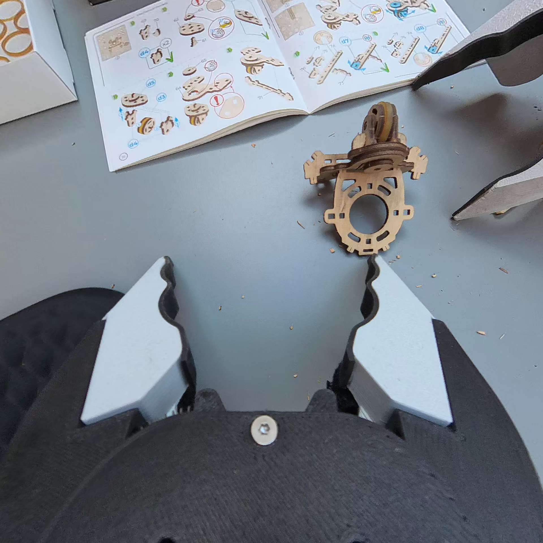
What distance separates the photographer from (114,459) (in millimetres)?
46

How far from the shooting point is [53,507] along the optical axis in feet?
0.141

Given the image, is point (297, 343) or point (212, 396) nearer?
point (212, 396)

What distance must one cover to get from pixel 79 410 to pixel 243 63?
22.6 cm

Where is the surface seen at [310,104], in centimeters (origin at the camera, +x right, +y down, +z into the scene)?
(3.0, -12.7, 17.3)

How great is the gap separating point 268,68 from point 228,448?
229mm

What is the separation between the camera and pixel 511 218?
15.1 centimetres

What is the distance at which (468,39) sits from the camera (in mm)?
144

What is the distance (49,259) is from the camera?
149 mm

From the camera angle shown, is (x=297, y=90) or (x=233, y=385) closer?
(x=233, y=385)

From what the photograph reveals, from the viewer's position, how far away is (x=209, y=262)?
14.8 centimetres

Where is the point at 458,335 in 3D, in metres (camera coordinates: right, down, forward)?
(0.110, 0.038, 0.135)

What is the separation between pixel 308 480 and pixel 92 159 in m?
0.222

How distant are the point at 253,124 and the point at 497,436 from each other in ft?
0.646

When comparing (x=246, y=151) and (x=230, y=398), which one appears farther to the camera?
(x=246, y=151)

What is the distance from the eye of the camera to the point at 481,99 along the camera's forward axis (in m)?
0.174

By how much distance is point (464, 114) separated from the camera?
0.563 ft
